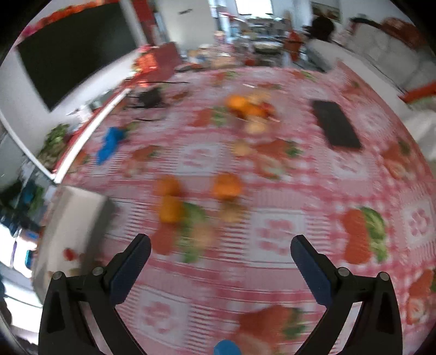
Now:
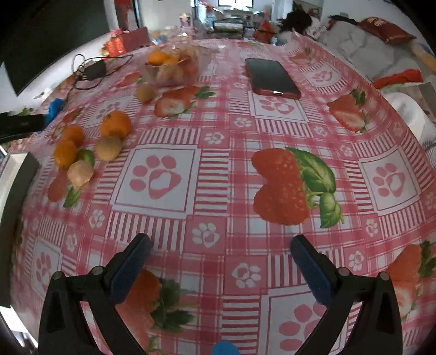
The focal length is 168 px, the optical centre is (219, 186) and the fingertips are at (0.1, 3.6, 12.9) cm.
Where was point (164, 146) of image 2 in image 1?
[279, 210]
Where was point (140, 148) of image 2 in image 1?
[258, 211]
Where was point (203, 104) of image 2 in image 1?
[296, 165]
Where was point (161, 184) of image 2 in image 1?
[284, 243]
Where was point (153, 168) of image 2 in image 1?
[275, 230]
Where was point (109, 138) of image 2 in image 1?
[224, 198]
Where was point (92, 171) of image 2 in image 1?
[210, 230]
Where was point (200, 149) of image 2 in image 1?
[306, 213]
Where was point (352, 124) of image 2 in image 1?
[398, 174]
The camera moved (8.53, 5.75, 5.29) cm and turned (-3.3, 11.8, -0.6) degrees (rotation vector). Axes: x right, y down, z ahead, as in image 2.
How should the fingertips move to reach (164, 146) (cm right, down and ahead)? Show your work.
Match in image 1: (279, 210)
Lens distortion: too large to triangulate
Depth ≈ 15.7 cm
Right of the camera ≈ -5.5 cm
Down from the camera ≈ -3.9 cm
From the fingertips = (right, down, depth) − fingertips = (-5.5, -3.9, 15.7) − (0.1, 3.6, 12.9) = (-5.6, -7.5, 2.8) cm
Would closing now pinch that exact spot? no
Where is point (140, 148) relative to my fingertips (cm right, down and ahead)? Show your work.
Match in image 1: (258, 211)
Lens distortion: too large to triangulate
Depth ≈ 15.6 cm
Right of the camera ≈ -8.1 cm
Down from the camera ≈ -3.9 cm
From the fingertips = (right, down, depth) − fingertips = (-8.1, -3.9, 15.6) − (0.1, 3.6, 12.9) = (-8.2, -7.5, 2.7) cm
Would closing now pinch that exact spot? no
